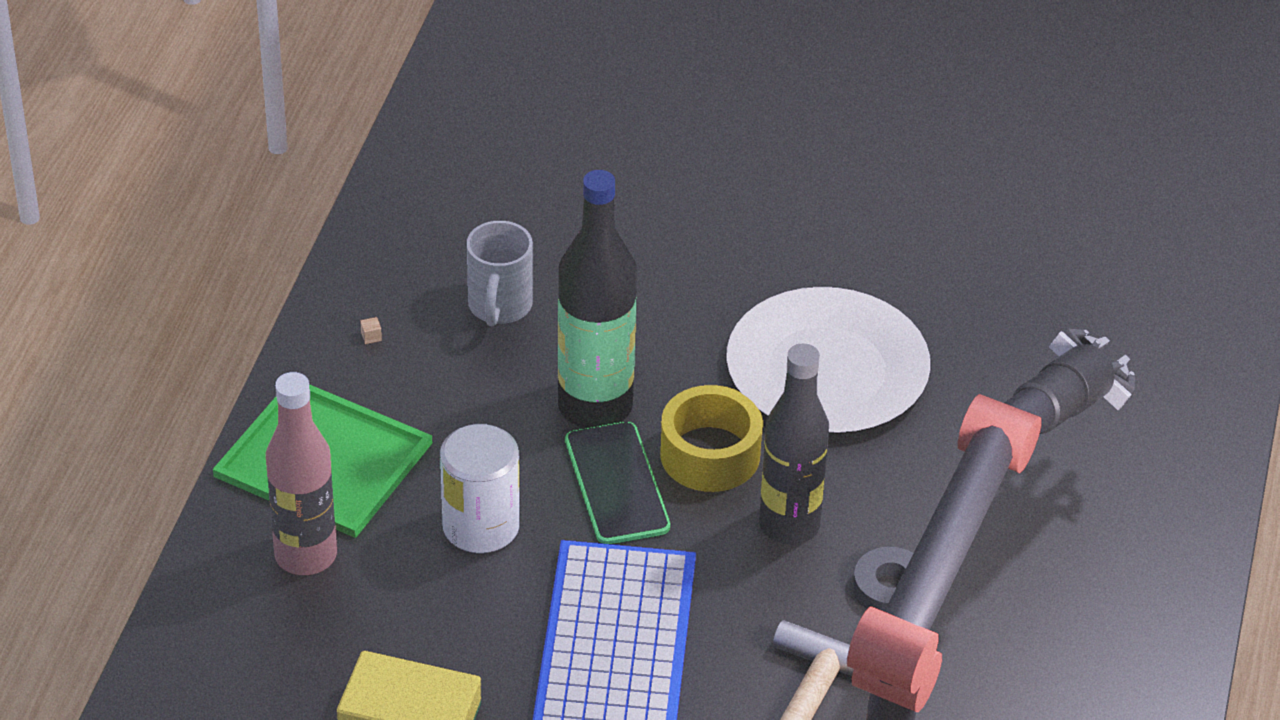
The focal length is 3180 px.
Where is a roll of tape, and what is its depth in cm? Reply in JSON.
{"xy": [707, 462], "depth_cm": 309.8}
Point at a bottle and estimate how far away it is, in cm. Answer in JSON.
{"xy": [300, 483], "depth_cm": 294.8}
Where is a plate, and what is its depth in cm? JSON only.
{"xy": [850, 345], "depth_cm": 326.9}
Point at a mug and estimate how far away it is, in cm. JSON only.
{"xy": [499, 272], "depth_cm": 323.4}
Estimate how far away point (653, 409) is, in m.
3.204
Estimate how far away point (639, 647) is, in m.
2.965
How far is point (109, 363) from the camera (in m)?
4.384
